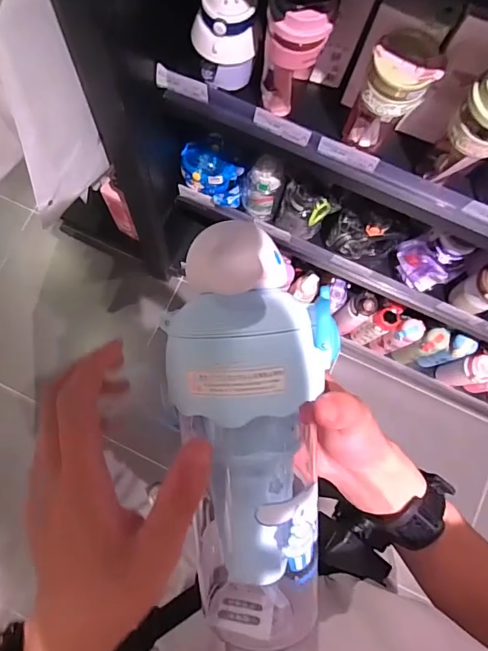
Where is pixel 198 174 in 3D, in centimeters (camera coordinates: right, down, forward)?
(-11.0, -34.1, 100.1)

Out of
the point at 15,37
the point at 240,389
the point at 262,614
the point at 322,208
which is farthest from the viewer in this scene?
the point at 322,208

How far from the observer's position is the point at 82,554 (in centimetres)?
19.0

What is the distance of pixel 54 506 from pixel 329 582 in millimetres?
280

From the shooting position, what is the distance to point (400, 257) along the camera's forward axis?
3.408 ft

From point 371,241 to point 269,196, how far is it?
250mm

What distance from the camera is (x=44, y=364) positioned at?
4.760 feet

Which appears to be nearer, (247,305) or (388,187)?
(247,305)

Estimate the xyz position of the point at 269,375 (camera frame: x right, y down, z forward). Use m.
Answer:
(0.010, 0.023, 0.199)

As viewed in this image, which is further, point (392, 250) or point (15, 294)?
point (15, 294)

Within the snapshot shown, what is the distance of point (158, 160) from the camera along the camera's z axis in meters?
0.95

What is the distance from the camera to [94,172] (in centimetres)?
94.0

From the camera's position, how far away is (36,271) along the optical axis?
1.42 meters

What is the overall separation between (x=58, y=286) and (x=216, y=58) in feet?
3.42

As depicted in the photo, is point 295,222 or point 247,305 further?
point 295,222

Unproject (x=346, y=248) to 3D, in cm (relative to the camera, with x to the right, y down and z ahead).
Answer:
(22.6, -17.3, 104.1)

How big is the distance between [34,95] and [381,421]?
1.31m

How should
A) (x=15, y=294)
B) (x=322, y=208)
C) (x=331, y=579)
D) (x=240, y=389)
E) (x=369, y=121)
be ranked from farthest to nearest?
1. (x=15, y=294)
2. (x=322, y=208)
3. (x=369, y=121)
4. (x=331, y=579)
5. (x=240, y=389)

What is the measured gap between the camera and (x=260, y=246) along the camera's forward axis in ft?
0.69

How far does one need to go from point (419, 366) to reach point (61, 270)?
1.23 meters

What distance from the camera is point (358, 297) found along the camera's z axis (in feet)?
4.01

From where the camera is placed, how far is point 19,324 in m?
1.43

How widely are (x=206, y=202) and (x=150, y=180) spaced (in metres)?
0.16
